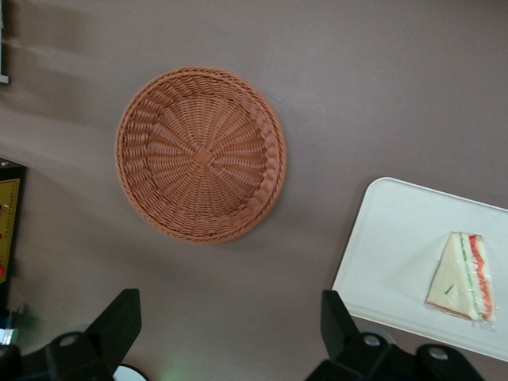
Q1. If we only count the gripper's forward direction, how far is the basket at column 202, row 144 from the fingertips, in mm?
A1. Roughly 398 millimetres.

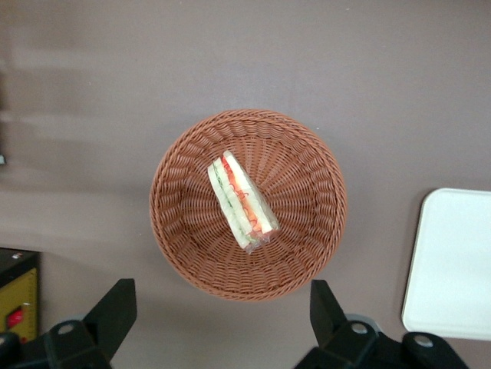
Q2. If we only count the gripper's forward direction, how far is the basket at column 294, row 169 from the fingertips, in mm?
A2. Roughly 319 millimetres.

